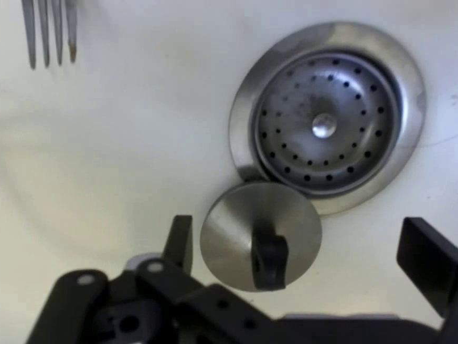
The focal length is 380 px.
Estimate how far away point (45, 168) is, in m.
0.219
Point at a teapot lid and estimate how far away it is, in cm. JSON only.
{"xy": [240, 236], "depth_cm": 23.7}
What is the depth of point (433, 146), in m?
0.226
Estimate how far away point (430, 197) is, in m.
0.241
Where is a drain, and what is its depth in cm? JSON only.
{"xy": [323, 126], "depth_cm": 22.1}
